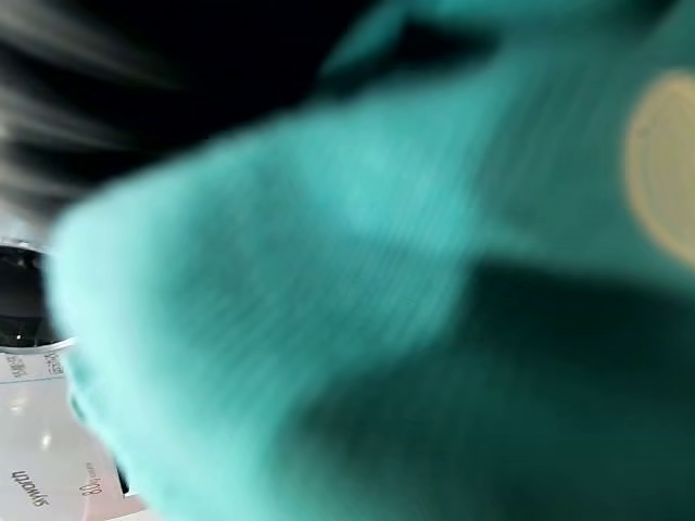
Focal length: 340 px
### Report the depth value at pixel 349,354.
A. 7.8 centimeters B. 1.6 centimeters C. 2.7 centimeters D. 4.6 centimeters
D

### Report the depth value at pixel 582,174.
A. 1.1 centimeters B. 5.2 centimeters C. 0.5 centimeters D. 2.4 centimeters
B

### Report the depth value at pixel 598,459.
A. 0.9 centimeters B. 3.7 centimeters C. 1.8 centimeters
B

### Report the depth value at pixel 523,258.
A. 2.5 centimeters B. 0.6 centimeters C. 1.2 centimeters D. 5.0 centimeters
D

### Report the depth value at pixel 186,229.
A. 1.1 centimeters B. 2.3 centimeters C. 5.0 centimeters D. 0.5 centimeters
C

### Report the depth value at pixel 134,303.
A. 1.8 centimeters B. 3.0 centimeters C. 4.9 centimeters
C

